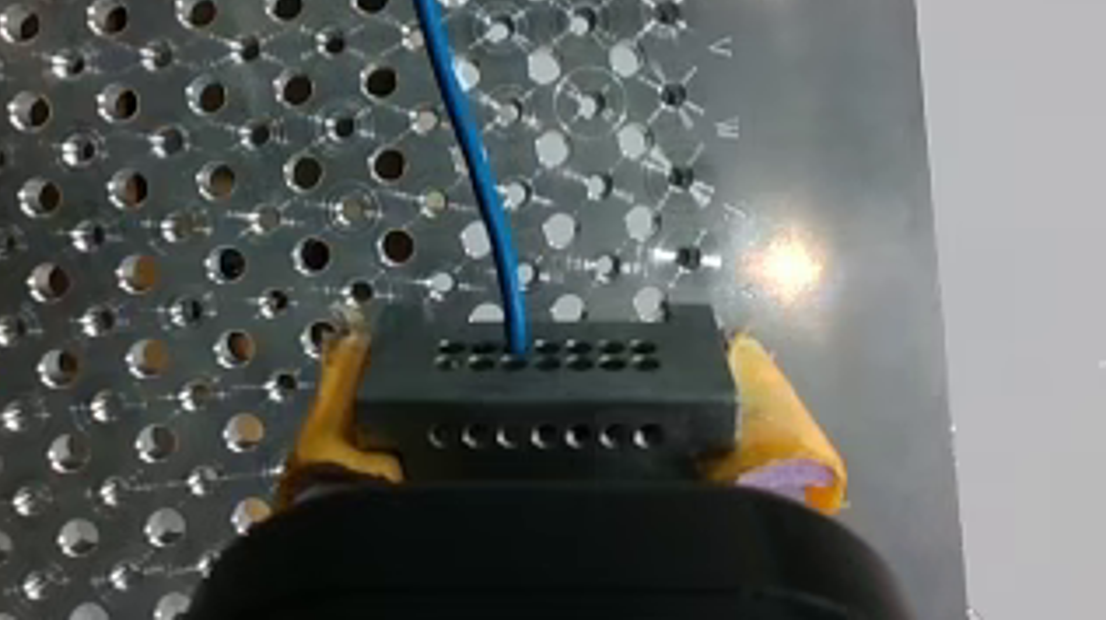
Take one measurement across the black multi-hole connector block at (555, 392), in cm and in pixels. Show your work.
True size ~ 4.0 cm
Edge pixels: (358, 392), (733, 392)
Apparent size = 733 - 358 = 375 px
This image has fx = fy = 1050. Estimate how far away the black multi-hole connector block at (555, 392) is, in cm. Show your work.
Depth = focal length * true size / apparent size = 1050 * 4.0 / 375 = 11.2 cm
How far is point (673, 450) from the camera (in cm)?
11.2
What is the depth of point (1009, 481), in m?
0.266
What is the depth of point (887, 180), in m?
0.260
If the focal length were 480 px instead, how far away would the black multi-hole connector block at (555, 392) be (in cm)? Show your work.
Depth = focal length * true size / apparent size = 480 * 4.0 / 375 = 5.1 cm
